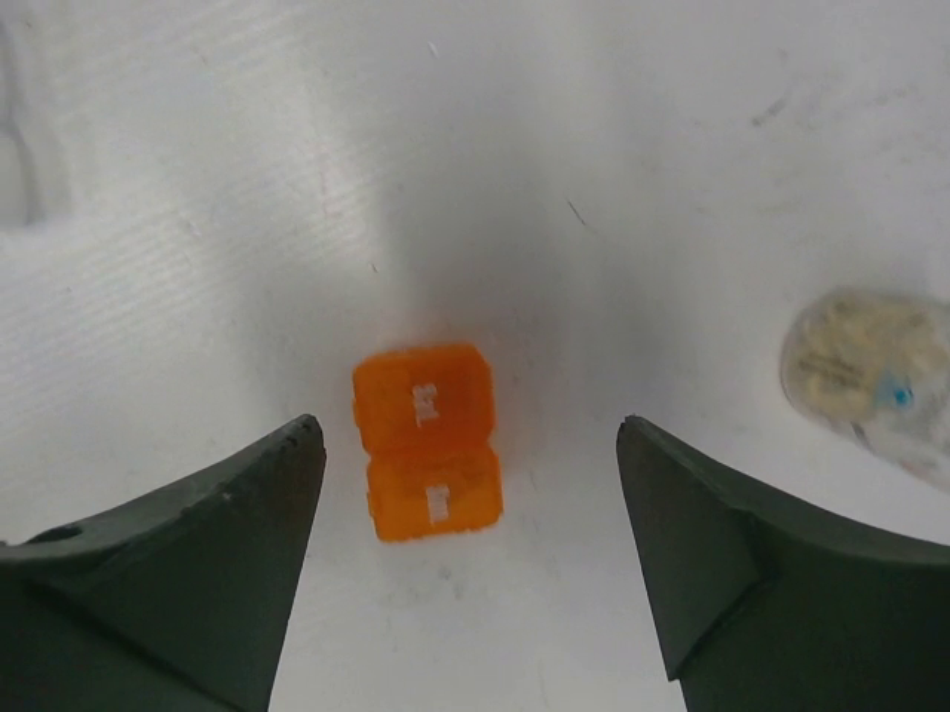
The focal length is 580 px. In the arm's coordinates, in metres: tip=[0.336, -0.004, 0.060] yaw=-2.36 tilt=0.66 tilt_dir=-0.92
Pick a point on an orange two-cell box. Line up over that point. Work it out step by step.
Orange two-cell box: pixel (423, 404)
Where the gripper would land: (465, 404)
Gap right in the picture ≈ -0.012 m
Gap up in the picture ≈ 0.001 m
Picture right, in the arm's axes = (cos(yaw), sin(yaw)) = (cos(-2.36), sin(-2.36)) = (-0.710, -0.704)
Picture up, in the arm's axes = (-sin(yaw), cos(yaw)) = (0.704, -0.710)
Move = gap right * picture right + gap up * picture up = -0.012 * (-0.710, -0.704) + 0.001 * (0.704, -0.710) = (0.009, 0.008) m
Target = tip + move = (0.336, -0.004) + (0.009, 0.008) = (0.345, 0.004) m
Distance to move = sqrt(0.009^2 + 0.008^2) = 0.012 m
Lined up already (within 0.02 m)? 0.012 < 0.02, so yes
